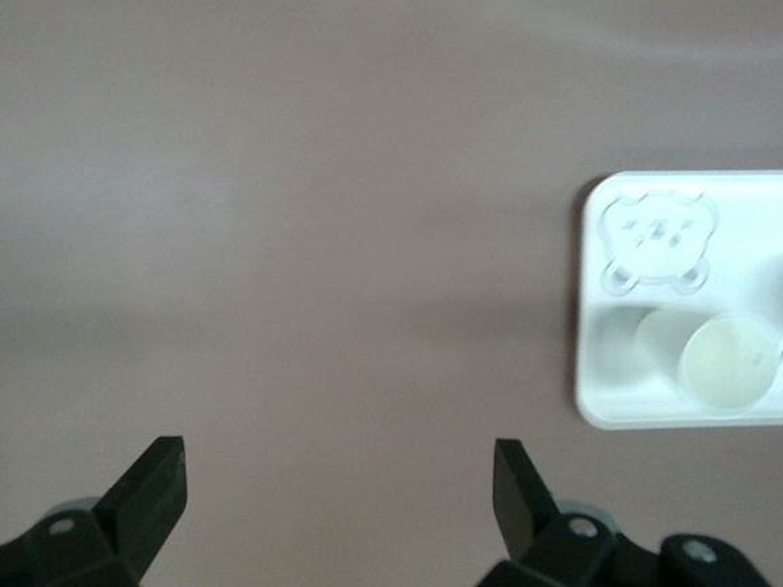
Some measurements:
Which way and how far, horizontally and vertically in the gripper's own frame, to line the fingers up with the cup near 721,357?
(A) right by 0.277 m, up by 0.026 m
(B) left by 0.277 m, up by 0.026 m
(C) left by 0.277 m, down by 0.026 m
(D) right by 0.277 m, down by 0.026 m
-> (D)
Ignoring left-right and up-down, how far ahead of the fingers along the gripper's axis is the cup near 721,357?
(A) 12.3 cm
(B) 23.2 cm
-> (B)
